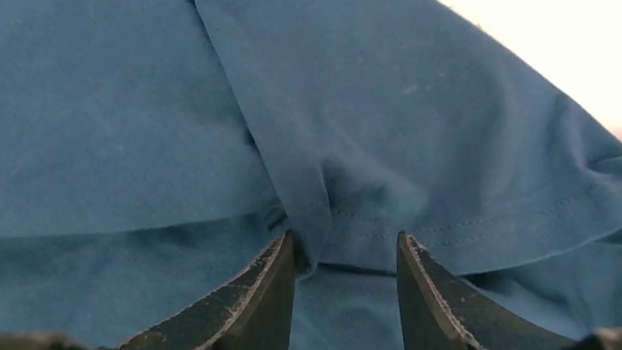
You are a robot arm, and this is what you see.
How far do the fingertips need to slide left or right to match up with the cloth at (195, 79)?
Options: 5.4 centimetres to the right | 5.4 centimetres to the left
5.4 centimetres to the left
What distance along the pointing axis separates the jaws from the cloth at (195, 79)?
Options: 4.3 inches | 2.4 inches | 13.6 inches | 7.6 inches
2.4 inches
